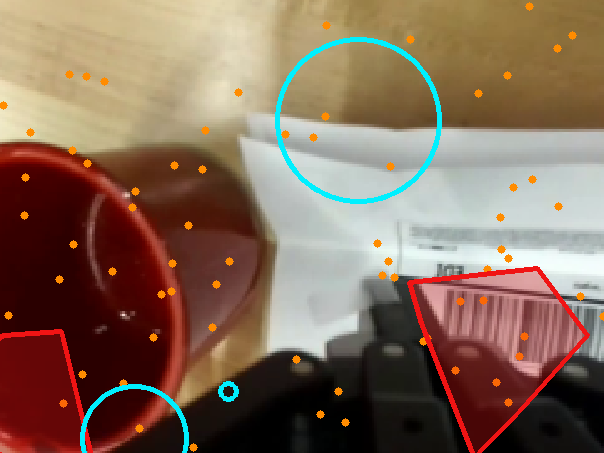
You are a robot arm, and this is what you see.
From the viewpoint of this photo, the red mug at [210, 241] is 0.195 m away.
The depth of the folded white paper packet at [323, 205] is 0.221 m.
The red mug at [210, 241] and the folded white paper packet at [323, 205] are 0.046 m apart.
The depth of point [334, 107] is 0.215 m.
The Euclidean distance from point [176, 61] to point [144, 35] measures 0.015 m.
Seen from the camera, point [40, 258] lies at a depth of 0.229 m.
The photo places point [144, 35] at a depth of 0.229 m.
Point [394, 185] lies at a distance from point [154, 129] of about 0.091 m.
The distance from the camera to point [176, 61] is 0.227 m.
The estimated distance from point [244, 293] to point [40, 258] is 0.076 m.
